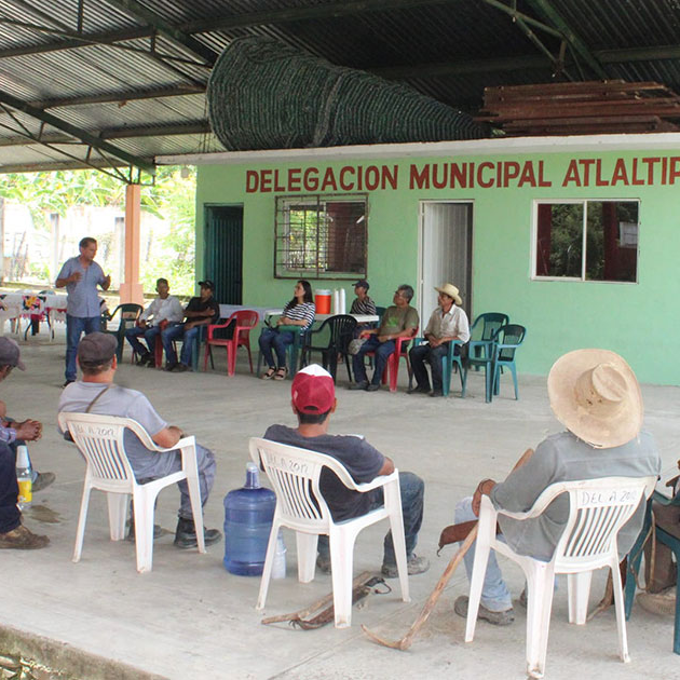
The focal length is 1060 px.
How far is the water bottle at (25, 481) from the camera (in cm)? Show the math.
Opposite edges: (23, 445), (26, 509)
Real span ≈ 34.2 cm
Apparent span = √((26 − 23)² + (509 − 445)²) = 64 px
Distance = focal length × real span / apparent span = 1060 × 34.2 / 64 = 566.4 cm
